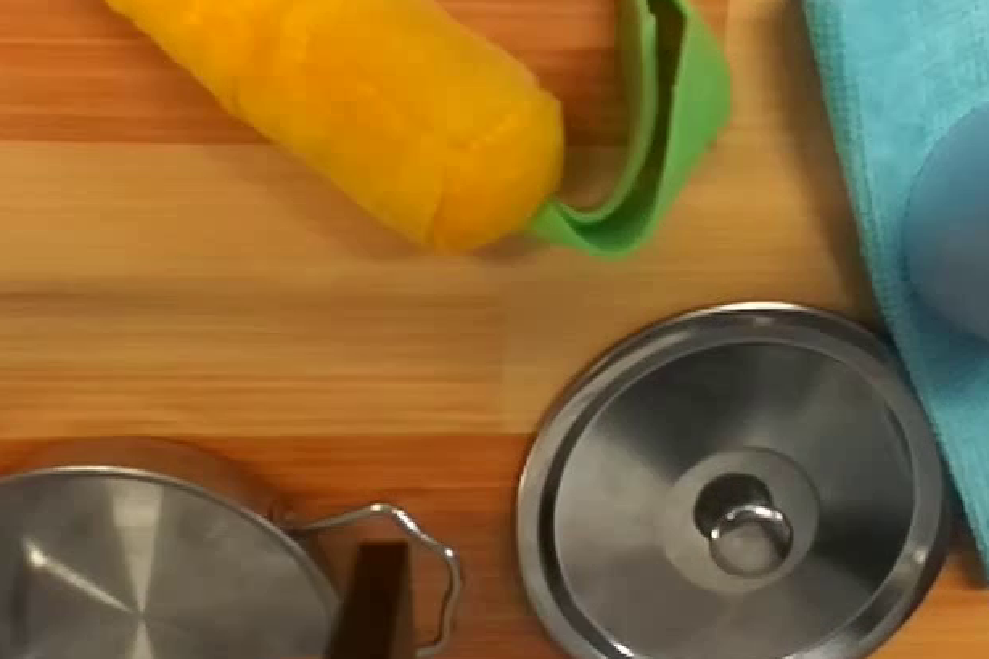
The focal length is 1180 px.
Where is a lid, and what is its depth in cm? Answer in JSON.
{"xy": [734, 507], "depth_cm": 25.5}
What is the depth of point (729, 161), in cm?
23.1
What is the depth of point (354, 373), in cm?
24.2
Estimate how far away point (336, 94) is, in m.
0.188
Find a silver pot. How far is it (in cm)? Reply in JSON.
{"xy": [119, 558], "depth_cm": 25.0}
